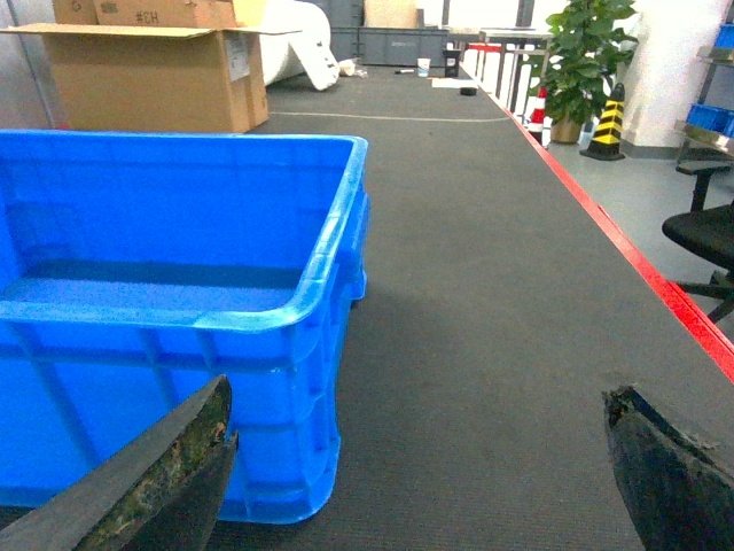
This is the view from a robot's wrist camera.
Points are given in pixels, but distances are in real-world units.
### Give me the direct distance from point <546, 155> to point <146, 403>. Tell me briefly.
Approximately 41.8 in.

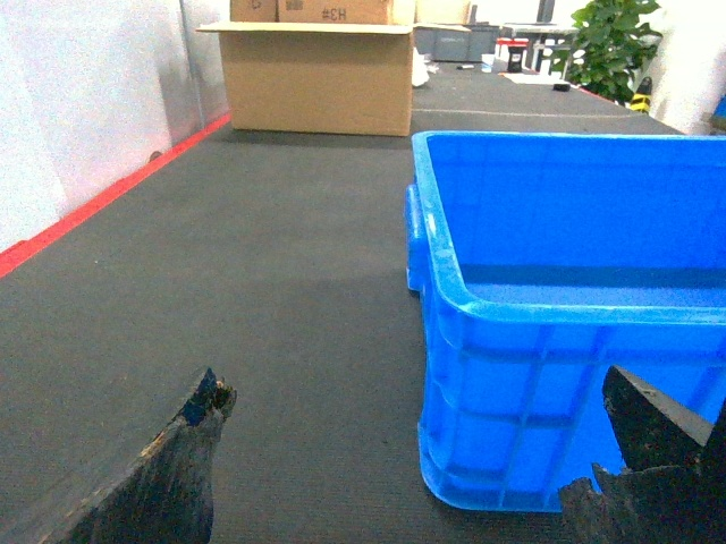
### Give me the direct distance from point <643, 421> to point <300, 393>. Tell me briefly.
Approximately 13.2 in.

